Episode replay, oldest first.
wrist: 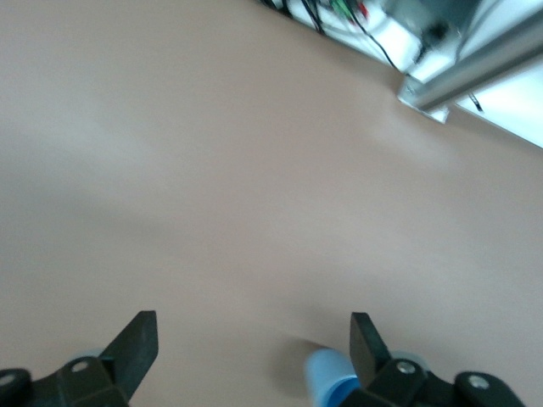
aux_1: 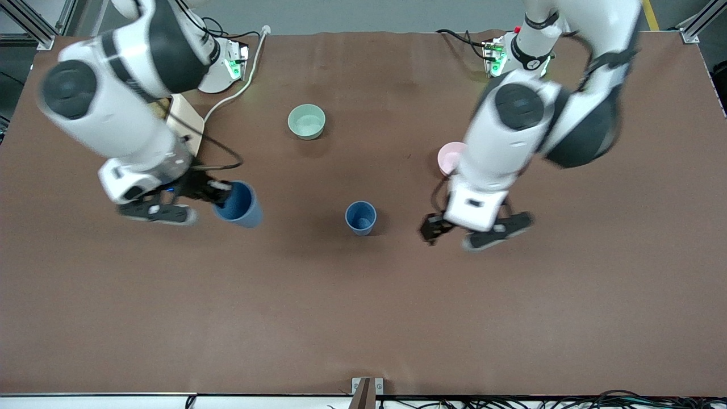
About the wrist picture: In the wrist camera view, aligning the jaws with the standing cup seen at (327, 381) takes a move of 73mm to the right and 166mm down.
